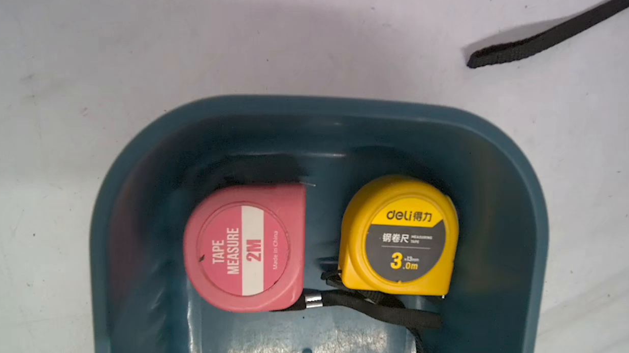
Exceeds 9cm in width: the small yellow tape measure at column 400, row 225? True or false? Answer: false
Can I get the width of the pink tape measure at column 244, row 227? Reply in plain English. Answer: Side to side, the width of the pink tape measure at column 244, row 227 is about 5.4cm.
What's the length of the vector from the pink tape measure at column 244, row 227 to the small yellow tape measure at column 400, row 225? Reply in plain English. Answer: The 3D distance between the pink tape measure at column 244, row 227 and the small yellow tape measure at column 400, row 225 comes to 7.1cm.
